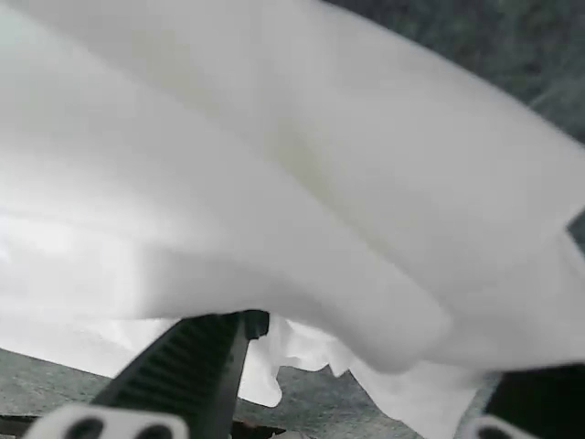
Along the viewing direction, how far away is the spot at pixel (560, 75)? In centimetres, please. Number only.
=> 8.6
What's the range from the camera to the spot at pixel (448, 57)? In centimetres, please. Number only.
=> 8.9
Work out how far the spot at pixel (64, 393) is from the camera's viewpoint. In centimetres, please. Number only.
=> 23.5
